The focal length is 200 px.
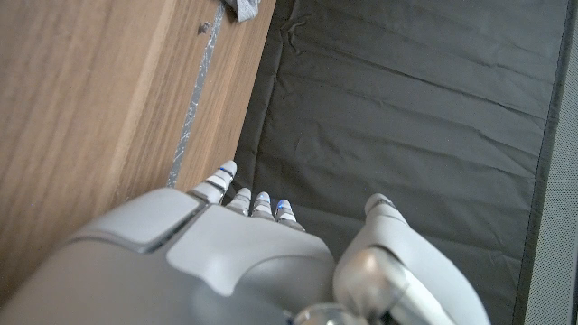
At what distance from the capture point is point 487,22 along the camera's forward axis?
0.54 metres

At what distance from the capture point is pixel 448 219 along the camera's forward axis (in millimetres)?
499

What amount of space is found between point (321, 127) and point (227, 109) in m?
0.23

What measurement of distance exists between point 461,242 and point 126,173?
678 mm

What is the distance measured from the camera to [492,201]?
0.51 meters

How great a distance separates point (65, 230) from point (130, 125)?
69 millimetres

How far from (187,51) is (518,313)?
866 mm

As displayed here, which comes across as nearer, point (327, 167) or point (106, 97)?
point (106, 97)

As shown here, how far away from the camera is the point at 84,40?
9.8cm

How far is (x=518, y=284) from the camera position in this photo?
1.651 ft

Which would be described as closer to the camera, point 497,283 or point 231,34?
point 231,34

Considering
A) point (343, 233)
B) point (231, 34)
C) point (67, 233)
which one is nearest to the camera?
point (67, 233)

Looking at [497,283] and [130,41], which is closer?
[130,41]

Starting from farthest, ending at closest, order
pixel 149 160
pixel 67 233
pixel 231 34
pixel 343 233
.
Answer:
1. pixel 343 233
2. pixel 231 34
3. pixel 149 160
4. pixel 67 233

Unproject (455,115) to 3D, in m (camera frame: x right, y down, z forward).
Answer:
(0.439, -0.125, 0.517)

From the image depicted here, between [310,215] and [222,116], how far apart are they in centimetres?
28.6

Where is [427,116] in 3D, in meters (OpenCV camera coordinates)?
(0.364, -0.122, 0.512)

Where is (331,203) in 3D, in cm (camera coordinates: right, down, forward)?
(11.2, 8.1, 48.4)

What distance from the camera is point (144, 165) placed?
16.8 cm

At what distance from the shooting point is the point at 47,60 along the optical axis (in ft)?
0.28

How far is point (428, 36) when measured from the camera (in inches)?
20.83

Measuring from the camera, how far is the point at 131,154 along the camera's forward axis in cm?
15.0
